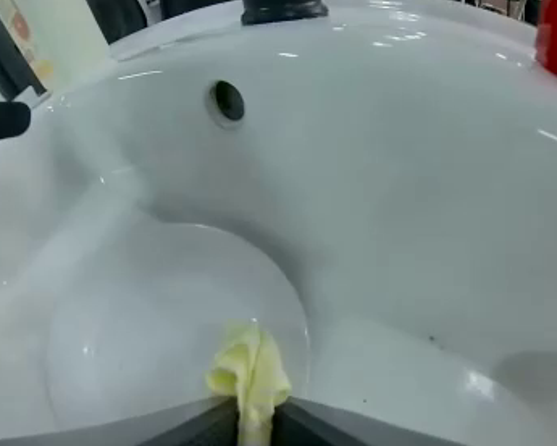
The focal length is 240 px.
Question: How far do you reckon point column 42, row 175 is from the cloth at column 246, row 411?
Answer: Close to 32 centimetres.

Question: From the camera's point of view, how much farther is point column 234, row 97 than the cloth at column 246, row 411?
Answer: By about 3 centimetres.

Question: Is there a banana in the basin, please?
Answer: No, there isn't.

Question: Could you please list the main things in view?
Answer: White sink, plate, yellow cloth, gripper, dark tap base

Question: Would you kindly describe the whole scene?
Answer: A gripper at the bottom edge holds a crumpled pale yellow cloth over a glossy white basin. A round white plate lies in the basin, and there is a dark overflow hole in the basin wall. The base of a dark fixture shows at the top, with a red object at the right edge.

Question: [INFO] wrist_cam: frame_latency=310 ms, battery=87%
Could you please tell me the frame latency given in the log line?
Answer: 310 ms

